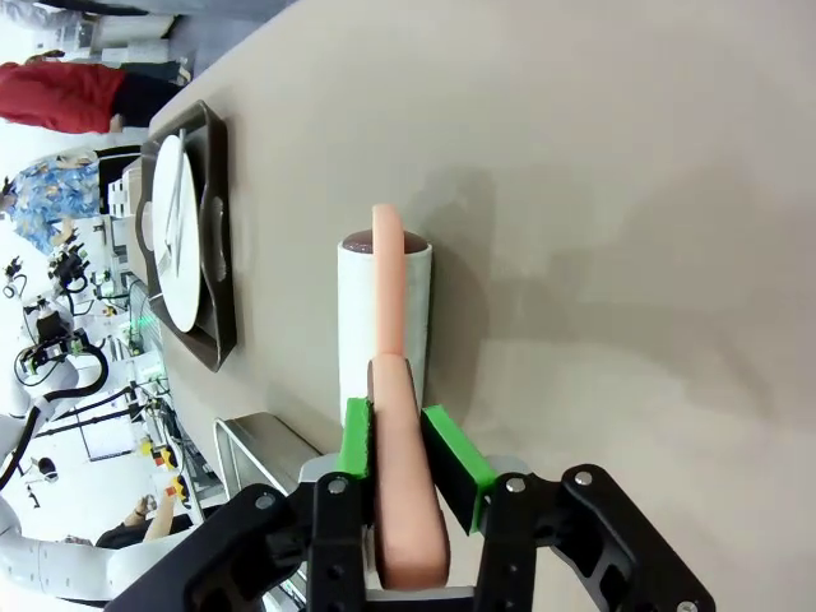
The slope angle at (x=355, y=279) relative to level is 8 degrees.
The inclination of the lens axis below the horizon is 41 degrees.
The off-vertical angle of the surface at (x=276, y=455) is 10 degrees.
